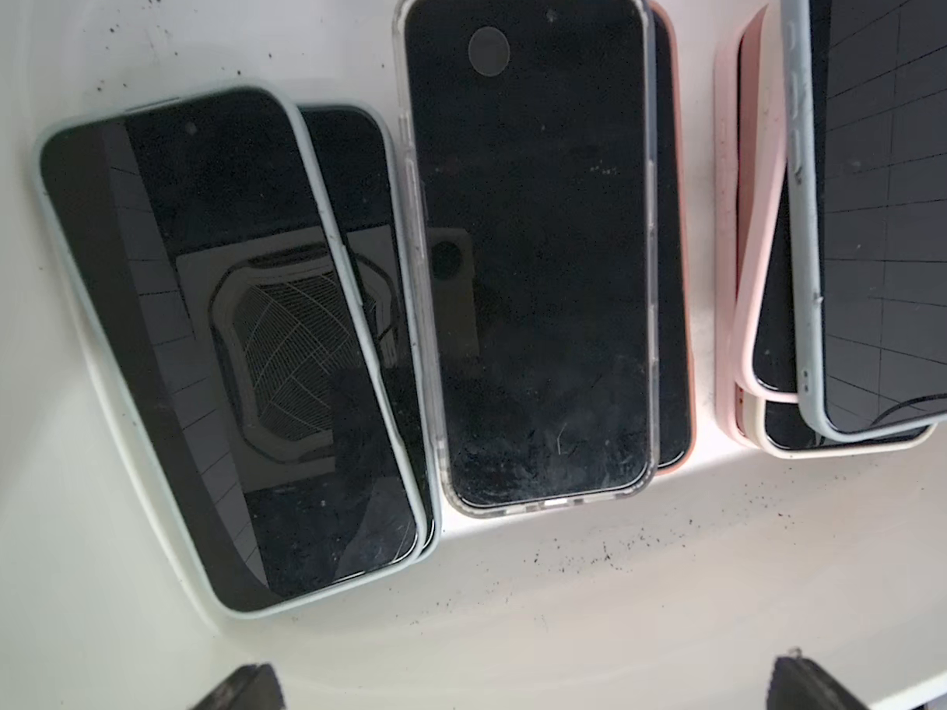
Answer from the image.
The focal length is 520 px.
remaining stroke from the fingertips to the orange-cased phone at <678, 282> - 4.4 inches
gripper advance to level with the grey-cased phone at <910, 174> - 4.1 inches
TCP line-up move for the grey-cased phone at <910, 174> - Right: 4.8 inches, up: 2.7 inches
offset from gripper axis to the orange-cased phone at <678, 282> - Right: 2.3 inches, up: 1.4 inches
